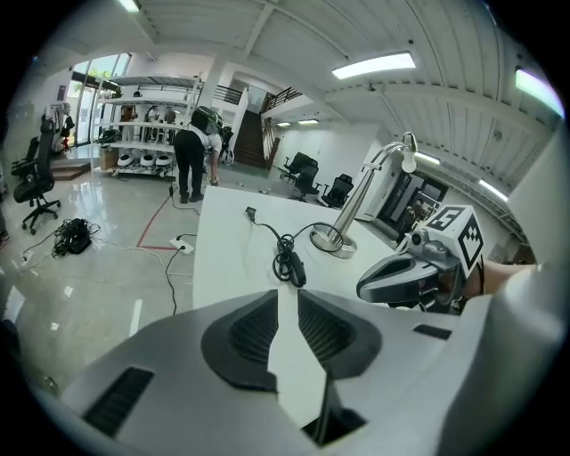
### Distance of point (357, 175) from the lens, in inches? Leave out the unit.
122.3

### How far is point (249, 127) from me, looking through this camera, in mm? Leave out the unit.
4034

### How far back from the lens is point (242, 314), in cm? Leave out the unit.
6.9

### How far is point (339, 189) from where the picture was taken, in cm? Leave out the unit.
314.1

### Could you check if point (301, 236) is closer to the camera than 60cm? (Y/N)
Y

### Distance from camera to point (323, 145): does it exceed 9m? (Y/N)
N

